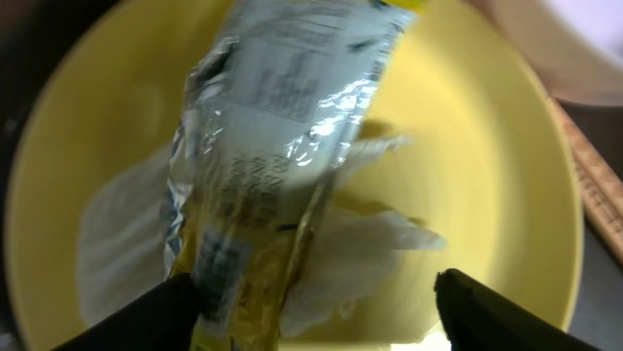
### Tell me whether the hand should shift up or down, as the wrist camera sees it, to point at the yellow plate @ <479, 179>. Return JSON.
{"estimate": "up"}

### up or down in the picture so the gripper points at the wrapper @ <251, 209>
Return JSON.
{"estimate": "up"}

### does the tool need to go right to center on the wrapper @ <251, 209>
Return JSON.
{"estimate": false}

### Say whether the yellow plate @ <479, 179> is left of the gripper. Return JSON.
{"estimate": false}

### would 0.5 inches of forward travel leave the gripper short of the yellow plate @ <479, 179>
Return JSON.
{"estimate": true}

